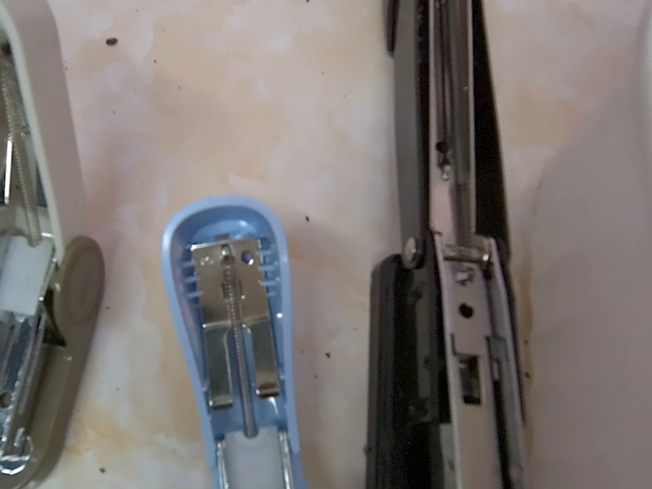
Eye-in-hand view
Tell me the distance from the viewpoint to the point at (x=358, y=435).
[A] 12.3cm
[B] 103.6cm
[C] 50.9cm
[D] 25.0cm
A
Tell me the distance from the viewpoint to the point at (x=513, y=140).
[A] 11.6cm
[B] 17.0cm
B
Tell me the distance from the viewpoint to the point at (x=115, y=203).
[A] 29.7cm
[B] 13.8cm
B
